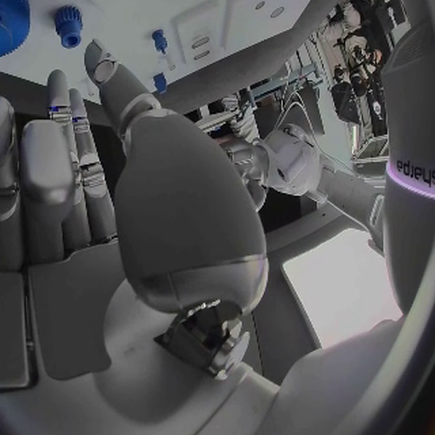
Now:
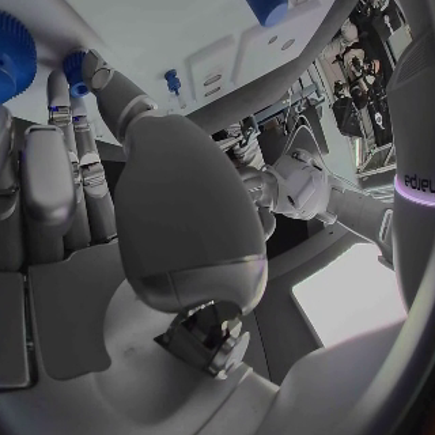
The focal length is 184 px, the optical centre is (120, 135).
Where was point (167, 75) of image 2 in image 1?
[155, 35]
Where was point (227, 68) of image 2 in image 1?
[215, 32]
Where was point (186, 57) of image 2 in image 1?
[172, 18]
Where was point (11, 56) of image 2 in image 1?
[8, 12]
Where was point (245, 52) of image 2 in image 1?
[231, 16]
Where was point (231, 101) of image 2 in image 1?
[224, 69]
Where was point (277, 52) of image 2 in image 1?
[267, 19]
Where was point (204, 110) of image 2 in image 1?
[196, 76]
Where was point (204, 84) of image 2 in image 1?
[192, 47]
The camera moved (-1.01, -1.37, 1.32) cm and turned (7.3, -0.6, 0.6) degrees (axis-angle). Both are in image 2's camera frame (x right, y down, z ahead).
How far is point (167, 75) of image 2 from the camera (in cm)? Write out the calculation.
In image 1: (155, 35)
Lens distortion: too large to triangulate
Estimated depth ~ 17.9 cm
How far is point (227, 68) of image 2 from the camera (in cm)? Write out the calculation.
In image 1: (215, 32)
Lens distortion: too large to triangulate
Estimated depth ~ 19.5 cm
